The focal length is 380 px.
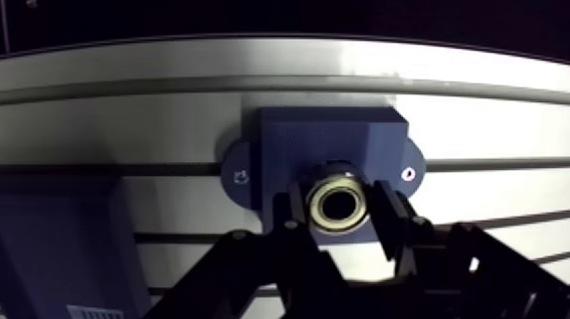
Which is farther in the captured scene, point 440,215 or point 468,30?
point 440,215

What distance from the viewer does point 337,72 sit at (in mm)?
197

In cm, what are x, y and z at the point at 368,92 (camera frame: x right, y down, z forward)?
(4.6, -3.6, 20.3)

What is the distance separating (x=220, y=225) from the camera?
0.232 metres

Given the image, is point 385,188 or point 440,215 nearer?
point 385,188

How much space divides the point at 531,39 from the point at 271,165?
183mm

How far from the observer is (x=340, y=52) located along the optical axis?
0.631ft

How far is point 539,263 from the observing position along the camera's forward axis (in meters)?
0.285

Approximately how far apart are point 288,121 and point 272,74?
1.16 inches

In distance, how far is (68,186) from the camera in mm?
195

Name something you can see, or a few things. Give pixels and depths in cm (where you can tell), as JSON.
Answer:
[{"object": "slotted aluminium table", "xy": [518, 137], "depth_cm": 22.3}, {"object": "small silver ring bearing", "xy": [341, 202]}, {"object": "dark-blue flanged housing block", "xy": [324, 139], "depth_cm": 18.8}]

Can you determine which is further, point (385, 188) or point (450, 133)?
point (450, 133)

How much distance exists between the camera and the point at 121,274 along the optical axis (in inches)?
9.38

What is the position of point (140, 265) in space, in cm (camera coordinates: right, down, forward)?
(-9.6, 7.1, 23.5)

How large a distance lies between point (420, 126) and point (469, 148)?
0.133 feet

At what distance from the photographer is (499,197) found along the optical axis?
24.3 centimetres

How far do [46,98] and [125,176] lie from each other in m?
0.069

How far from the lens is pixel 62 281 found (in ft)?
0.783
